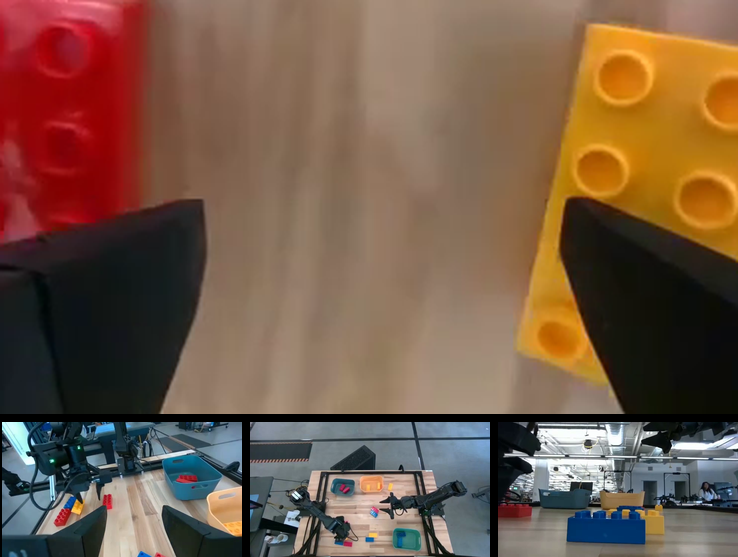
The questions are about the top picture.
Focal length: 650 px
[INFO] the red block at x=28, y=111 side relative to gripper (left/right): left
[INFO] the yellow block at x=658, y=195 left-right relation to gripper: right
